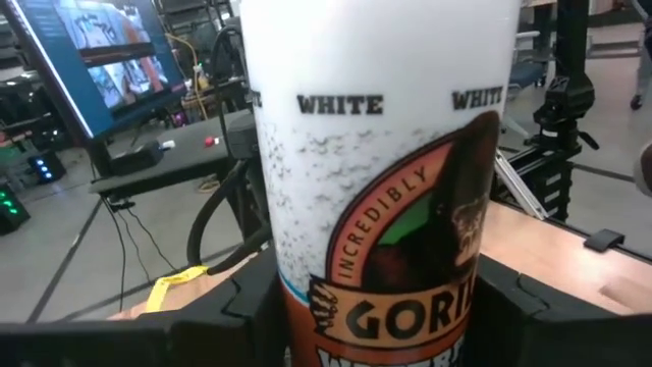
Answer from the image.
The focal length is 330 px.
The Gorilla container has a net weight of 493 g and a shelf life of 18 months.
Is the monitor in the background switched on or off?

Switched on

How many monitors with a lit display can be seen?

One

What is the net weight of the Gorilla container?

493 g

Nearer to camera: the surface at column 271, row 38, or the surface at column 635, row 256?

The nearer to the camera, of the surface at column 271, row 38 and the surface at column 635, row 256, is the surface at column 271, row 38.

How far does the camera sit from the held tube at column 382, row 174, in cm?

The distance between the camera and the held tube at column 382, row 174 comes out to 5.3 cm.

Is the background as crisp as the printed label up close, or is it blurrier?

Somewhat blurrier

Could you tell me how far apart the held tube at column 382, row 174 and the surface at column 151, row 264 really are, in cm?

distance from the held tube at column 382, row 174 to the surface at column 151, row 264 is roughly 272.1 cm

